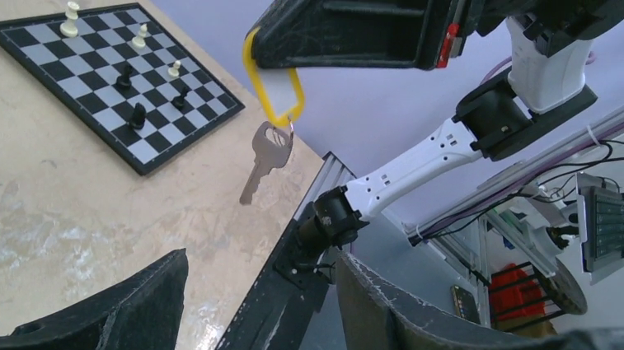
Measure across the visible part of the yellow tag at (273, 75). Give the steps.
Real span: about 2.0 cm
Endpoints: (253, 84), (292, 68)
Apparent span = sqrt((292 - 253)^2 + (84 - 68)^2) = 42 px
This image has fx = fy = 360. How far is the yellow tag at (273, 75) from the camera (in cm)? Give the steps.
Depth = focal length * real span / apparent span = 360 * 2.0 / 42 = 17.1 cm
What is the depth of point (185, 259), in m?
0.145
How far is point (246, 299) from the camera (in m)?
0.546
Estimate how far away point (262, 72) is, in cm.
15.1
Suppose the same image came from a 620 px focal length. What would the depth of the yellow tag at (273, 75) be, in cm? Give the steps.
Depth = focal length * real span / apparent span = 620 * 2.0 / 42 = 29.5 cm
